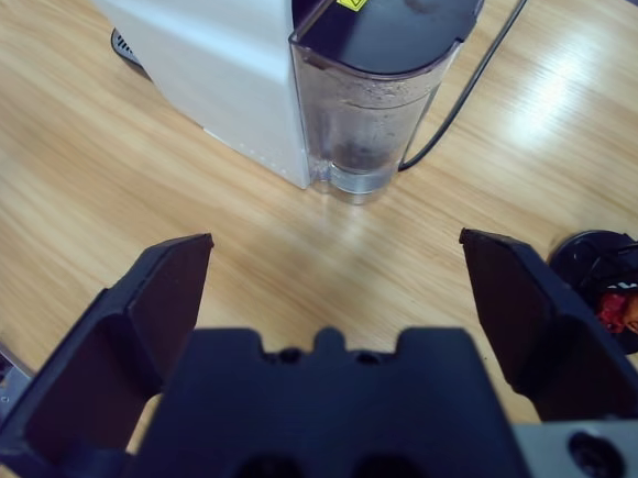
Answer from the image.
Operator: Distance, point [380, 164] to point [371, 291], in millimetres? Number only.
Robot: 112
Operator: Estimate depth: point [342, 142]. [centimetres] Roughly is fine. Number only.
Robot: 22
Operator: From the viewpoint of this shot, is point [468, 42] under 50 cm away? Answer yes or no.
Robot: Yes.
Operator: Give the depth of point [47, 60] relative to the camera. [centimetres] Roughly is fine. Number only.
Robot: 37
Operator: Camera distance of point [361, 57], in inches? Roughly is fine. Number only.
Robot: 6
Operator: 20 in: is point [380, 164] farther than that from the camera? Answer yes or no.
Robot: No.
